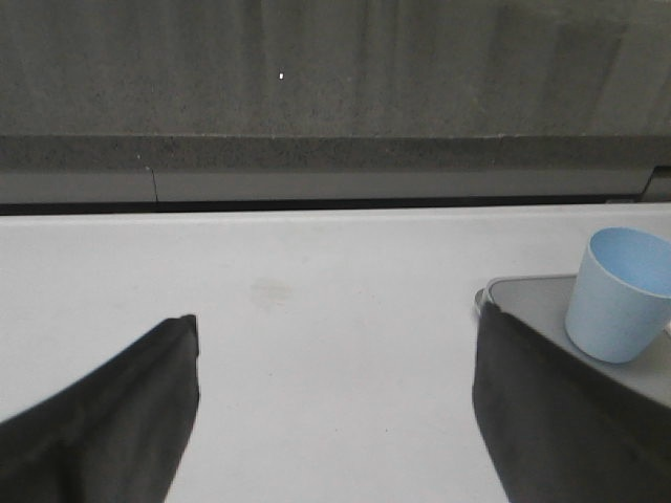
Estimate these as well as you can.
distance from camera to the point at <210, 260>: 51.2 centimetres
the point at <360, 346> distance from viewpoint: 43.9 centimetres
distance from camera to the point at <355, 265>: 52.0 centimetres
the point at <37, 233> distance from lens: 52.6 centimetres
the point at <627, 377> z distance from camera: 38.1 centimetres
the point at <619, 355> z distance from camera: 38.3 centimetres
